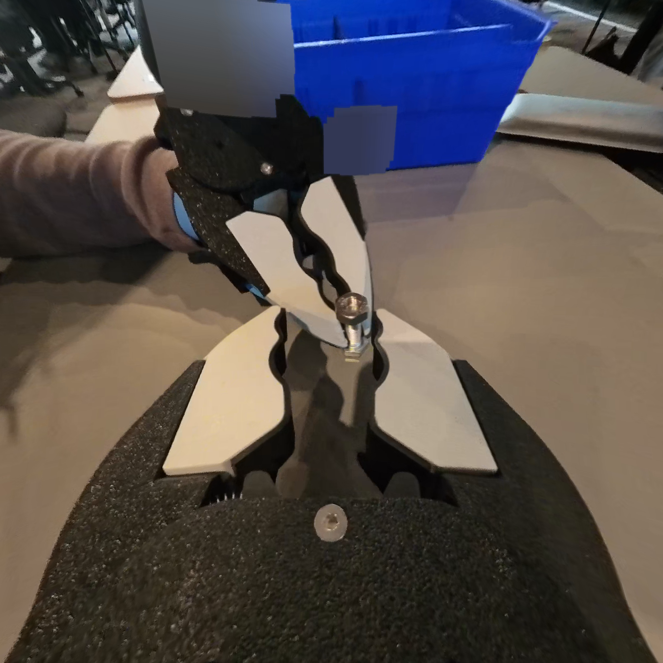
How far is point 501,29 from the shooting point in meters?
0.201

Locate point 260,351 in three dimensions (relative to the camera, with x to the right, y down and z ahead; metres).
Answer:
(-0.024, 0.007, 0.096)

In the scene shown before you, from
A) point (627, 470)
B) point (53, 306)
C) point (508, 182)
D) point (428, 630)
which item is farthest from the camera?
point (508, 182)

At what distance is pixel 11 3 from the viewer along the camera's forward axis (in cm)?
207.2

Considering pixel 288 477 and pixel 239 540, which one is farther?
pixel 288 477

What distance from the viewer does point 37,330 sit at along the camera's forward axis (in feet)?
0.666

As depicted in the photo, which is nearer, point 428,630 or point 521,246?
point 428,630

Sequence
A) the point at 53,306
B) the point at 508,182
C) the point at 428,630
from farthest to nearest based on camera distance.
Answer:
1. the point at 508,182
2. the point at 53,306
3. the point at 428,630

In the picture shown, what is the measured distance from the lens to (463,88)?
23.3 centimetres

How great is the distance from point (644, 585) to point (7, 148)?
43.7 centimetres

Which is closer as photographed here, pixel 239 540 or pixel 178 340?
pixel 239 540

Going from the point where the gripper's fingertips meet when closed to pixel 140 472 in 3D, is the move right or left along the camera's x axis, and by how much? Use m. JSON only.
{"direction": "left", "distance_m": 0.040}

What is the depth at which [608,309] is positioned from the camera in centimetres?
18.9

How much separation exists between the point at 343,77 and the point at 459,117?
4.41 inches

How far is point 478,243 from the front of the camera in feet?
0.755

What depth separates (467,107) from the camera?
0.805 feet

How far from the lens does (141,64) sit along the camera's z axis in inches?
20.56

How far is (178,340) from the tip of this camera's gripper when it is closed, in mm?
117

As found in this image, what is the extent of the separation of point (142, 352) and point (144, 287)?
6.3 cm

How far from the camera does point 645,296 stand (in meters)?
0.193

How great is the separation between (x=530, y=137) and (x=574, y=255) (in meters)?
0.197

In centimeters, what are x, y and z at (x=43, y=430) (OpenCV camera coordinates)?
(-16.8, 5.8, 16.3)

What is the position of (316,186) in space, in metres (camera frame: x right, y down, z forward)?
(-0.009, -0.081, 0.155)

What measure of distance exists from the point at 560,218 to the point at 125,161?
33.5 cm

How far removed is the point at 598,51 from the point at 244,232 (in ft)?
8.295

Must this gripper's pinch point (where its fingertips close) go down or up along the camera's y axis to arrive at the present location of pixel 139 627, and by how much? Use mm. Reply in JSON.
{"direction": "down", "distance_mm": 50}

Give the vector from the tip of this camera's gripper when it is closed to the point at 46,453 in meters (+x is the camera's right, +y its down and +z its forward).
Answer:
(-0.158, 0.078, 0.012)
